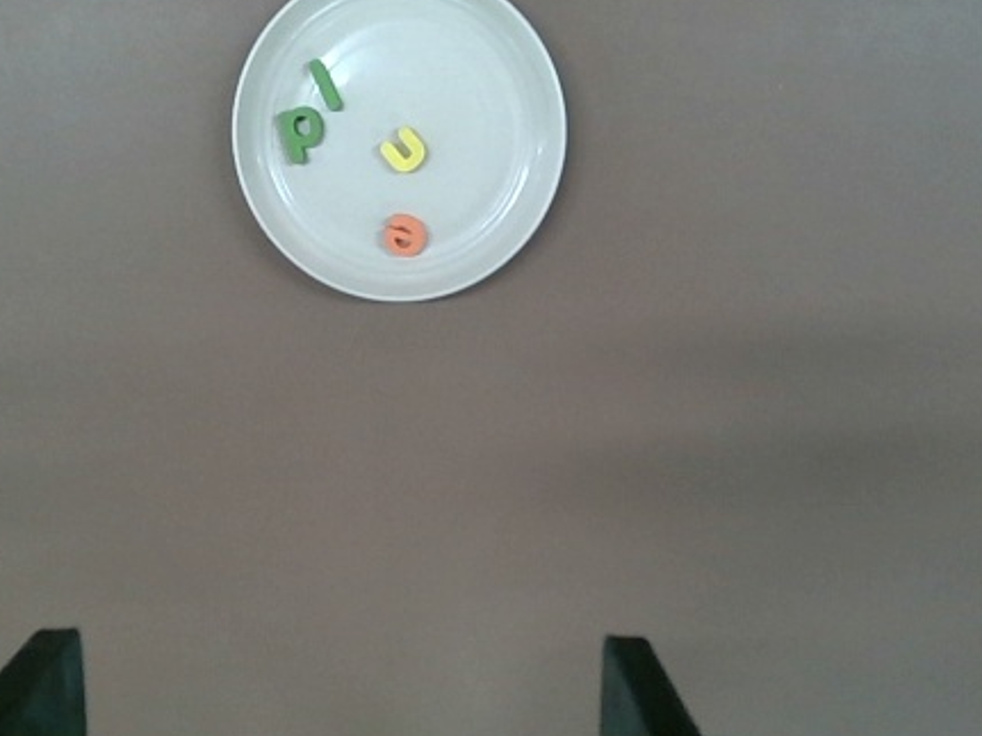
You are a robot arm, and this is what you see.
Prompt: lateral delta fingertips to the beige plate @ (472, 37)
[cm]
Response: 5.3 centimetres to the right to line up with the beige plate @ (472, 37).

